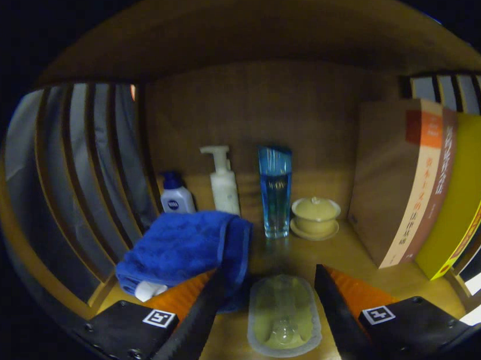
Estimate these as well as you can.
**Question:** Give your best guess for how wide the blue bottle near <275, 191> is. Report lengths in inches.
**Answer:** 2.0

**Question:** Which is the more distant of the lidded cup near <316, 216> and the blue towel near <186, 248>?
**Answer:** lidded cup

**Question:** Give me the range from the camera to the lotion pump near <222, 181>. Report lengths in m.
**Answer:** 0.335

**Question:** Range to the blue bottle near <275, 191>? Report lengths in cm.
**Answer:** 31.0

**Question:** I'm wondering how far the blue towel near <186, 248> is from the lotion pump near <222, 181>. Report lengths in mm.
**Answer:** 159

